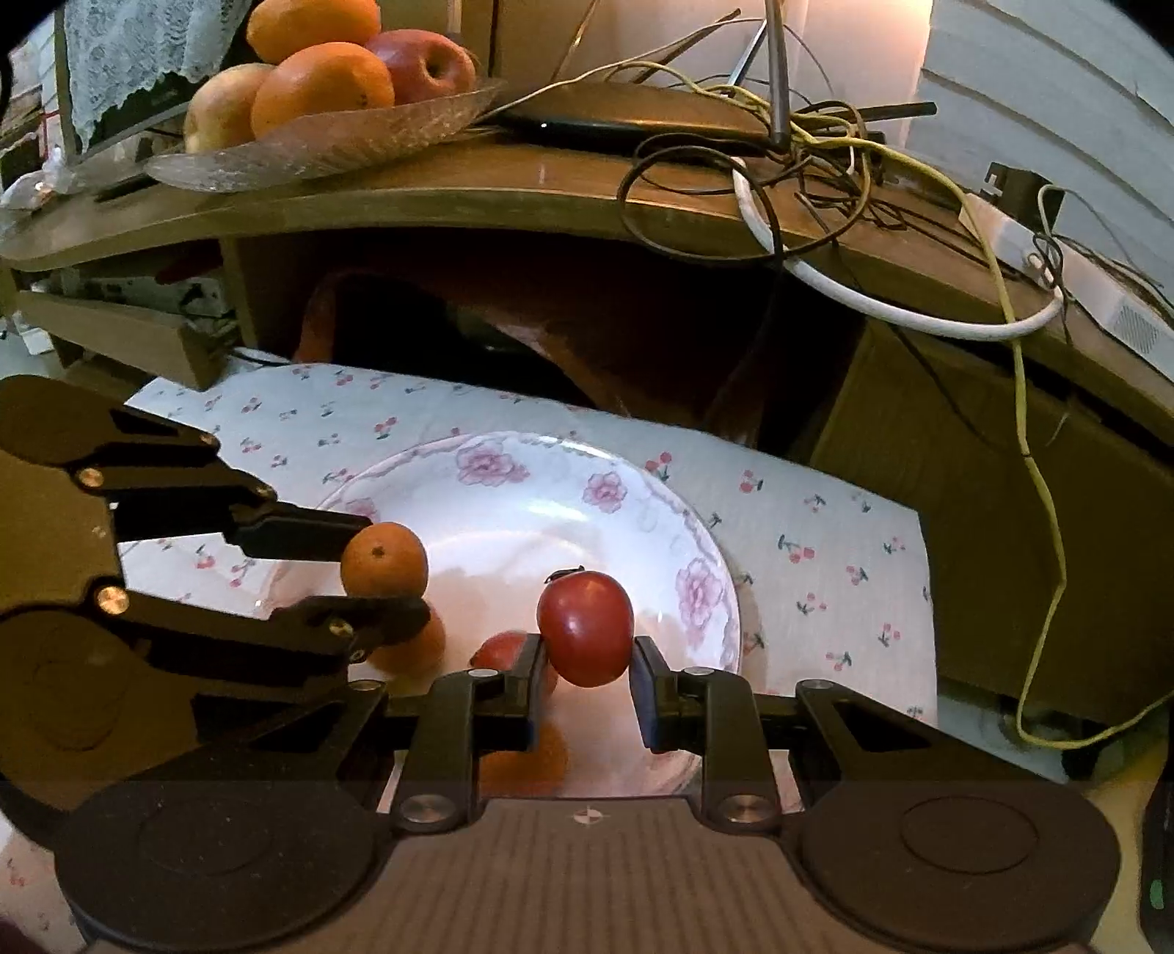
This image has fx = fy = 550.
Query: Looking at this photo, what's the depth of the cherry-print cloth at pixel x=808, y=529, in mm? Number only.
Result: 252
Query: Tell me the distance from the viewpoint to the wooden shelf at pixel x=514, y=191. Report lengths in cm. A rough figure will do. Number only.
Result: 21
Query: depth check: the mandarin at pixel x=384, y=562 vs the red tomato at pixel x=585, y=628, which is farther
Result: mandarin
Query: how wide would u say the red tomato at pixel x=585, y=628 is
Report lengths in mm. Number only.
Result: 25
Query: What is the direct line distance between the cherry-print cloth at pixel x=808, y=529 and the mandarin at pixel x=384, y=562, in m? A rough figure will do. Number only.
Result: 0.19
